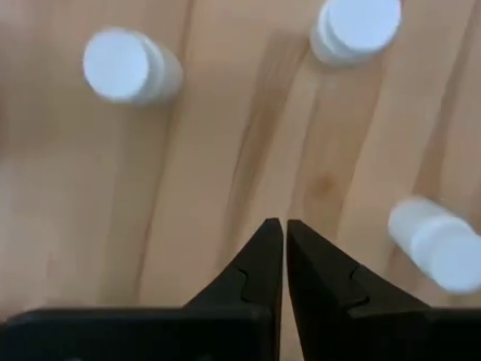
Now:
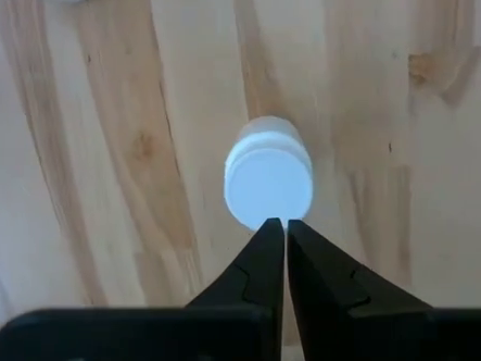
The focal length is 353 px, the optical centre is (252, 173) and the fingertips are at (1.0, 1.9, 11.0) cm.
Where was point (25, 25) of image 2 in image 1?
[283, 66]
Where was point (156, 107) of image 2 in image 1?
[349, 160]
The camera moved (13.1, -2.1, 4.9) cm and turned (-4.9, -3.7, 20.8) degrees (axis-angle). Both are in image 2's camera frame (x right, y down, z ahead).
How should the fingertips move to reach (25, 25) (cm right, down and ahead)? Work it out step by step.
Same point in image 1: (283, 66)
Lens distortion: small
With the camera's turn undone = (283, 66) rotated by (4.9, 3.7, -20.8) degrees = (260, 24)
Disparity in x = 260 - 25 = 235 px
Pixels from centre = 260 - 252 = 8 px
Depth = (focal length · move right - pixels from centre · move ahead) / disparity = (353 · 13.1 - 8 · 4.9) / 235 = (4624.3 - 39.2) / 235 = 4585.1 / 235 = 19.5 cm
Right of the camera ≈ -12.7 cm
Down from the camera ≈ -8.3 cm
From the fingertips = (right, down, depth) - fingertips = (-12.7, -8.3, 19.5) - (1.0, 1.9, 11.0) = (-13.7, -10.2, 8.5) cm
Between the fingers? no
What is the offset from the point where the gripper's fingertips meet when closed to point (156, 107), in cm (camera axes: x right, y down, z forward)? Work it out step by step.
Same point in image 1: (349, 160)
Lens distortion: small
With the camera's turn undone = (349, 160) rotated by (4.9, 3.7, -20.8) degrees = (358, 91)
Disparity in x = 358 - 156 = 202 px
Pixels from centre = 358 - 252 = 106 px
Depth = (focal length · move right - pixels from centre · move ahead) / disparity = (353 · 13.1 - 106 · 4.9) / 202 = (4624.3 - 519.4) / 202 = 4104.9 / 202 = 20.3 cm
Right of the camera = (x - centre x) · depth / focal length = (156 - 252) · 20.3 / 353 = -5.5 cm
Down from the camera = (y - centre y) · depth / focal length = (107 - 173) · 20.3 / 353 = -3.8 cm
From the fingertips = (right, down, depth) - fingertips = (-5.5, -3.8, 20.3) - (1.0, 1.9, 11.0) = (-6.5, -5.7, 9.3) cm
Between the fingers? no
